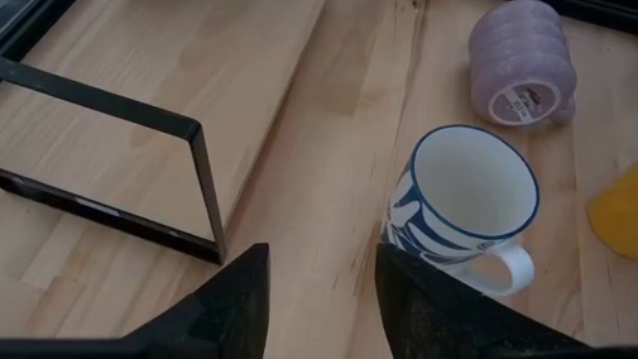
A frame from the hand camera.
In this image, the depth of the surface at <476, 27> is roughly 44.8 cm.
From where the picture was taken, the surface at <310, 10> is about 42.7 cm away.
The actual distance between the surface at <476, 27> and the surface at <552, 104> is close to 11.7 cm.
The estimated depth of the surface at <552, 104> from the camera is 39.6 cm.
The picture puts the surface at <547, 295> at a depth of 35.5 cm.
